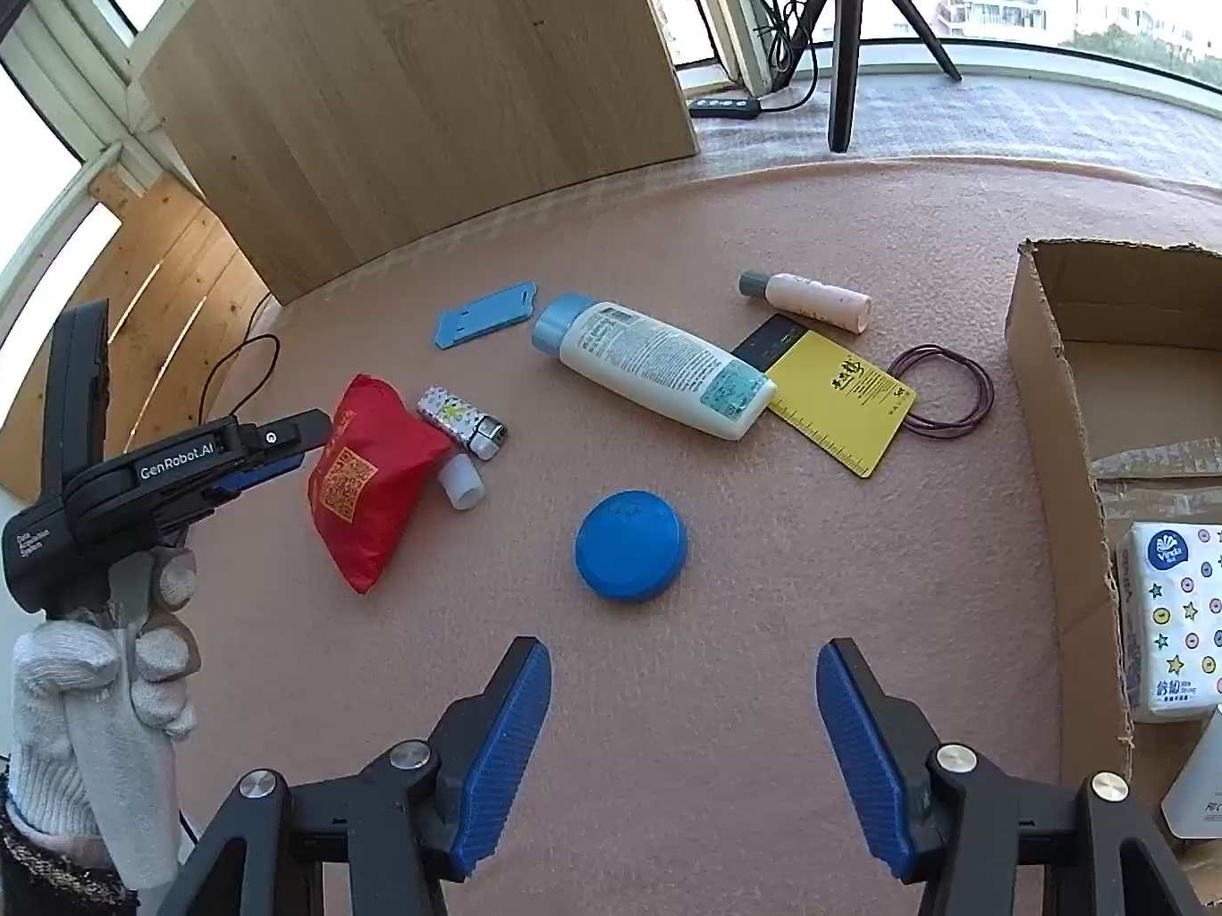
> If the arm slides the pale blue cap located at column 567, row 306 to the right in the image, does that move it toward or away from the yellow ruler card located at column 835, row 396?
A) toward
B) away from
A)
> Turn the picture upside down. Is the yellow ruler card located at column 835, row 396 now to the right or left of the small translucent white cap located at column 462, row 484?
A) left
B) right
A)
